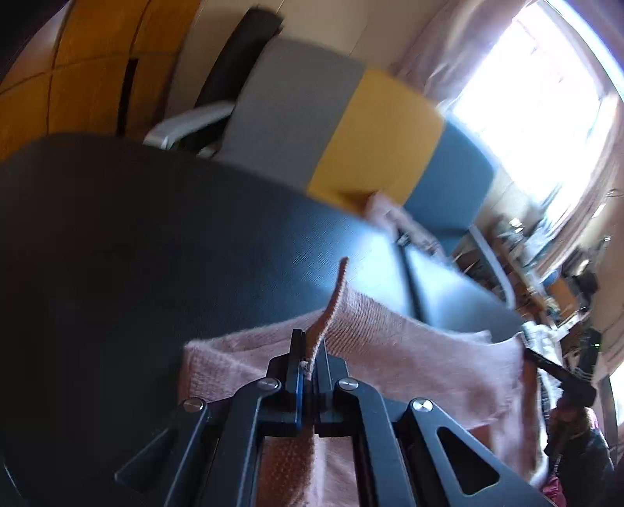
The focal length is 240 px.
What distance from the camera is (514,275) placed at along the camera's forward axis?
1.033m

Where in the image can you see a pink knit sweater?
[410, 351]

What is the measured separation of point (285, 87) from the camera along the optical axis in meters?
0.637

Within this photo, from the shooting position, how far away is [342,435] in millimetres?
69

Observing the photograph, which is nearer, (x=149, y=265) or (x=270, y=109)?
(x=149, y=265)

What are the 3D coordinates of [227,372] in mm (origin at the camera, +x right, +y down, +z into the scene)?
(-55, 70, 149)

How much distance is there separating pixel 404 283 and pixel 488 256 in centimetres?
79.1

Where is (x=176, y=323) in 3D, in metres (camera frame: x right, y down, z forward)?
(-0.105, 0.042, 0.167)

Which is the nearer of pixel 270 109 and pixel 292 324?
pixel 292 324

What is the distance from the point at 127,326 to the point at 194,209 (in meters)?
0.161

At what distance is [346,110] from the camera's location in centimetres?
68.8

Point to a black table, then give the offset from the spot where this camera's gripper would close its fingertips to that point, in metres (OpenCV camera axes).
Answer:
(137, 242), offset (-0.170, -0.062, 0.065)

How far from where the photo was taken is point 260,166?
0.798m

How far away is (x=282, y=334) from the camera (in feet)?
0.633

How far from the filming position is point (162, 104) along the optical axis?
781mm

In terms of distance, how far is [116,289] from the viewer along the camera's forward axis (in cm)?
15.7

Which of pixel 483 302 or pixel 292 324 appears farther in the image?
pixel 483 302

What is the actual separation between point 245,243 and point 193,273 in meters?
0.071

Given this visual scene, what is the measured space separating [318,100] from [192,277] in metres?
0.757
